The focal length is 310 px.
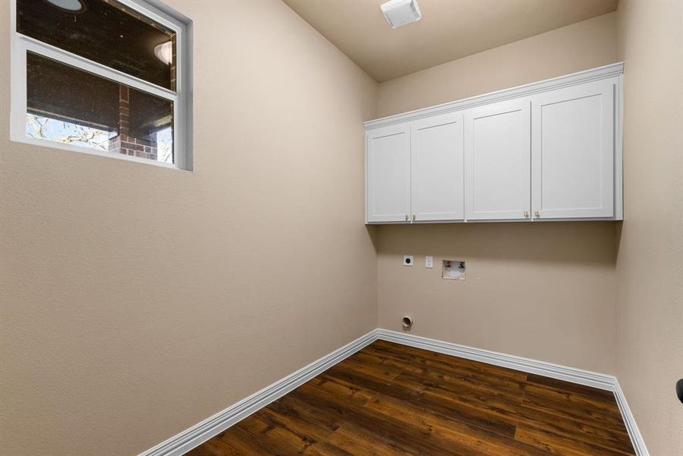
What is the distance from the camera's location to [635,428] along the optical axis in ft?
5.98

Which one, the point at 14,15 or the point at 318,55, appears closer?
the point at 14,15

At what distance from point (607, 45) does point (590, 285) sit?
1.93m

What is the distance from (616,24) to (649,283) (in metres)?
2.16

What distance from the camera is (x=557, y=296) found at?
2684mm

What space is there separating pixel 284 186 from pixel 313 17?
4.78 feet

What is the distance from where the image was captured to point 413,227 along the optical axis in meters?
3.42

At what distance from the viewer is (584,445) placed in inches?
71.5

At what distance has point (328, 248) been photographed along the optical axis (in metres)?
2.93

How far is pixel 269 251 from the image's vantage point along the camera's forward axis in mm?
2322

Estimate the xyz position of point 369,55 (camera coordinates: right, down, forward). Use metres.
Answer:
(0.28, -1.74, 3.17)

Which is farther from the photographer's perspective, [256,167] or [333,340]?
[333,340]

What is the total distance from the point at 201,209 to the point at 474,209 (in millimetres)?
2228

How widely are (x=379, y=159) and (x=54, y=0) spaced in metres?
2.60

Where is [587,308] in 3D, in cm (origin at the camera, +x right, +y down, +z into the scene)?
(201, 66, 256)

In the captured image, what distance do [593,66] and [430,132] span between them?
4.41 ft

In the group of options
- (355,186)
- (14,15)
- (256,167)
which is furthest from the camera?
(355,186)

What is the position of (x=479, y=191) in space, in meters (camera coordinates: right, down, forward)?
(1.22, -0.32, 2.78)

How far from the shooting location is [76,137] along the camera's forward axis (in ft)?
4.84

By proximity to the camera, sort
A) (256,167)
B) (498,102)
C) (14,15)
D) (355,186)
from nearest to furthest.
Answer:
(14,15), (256,167), (498,102), (355,186)

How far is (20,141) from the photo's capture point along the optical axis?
1.28 m

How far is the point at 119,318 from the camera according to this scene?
5.02 feet

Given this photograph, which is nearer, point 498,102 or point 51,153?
point 51,153
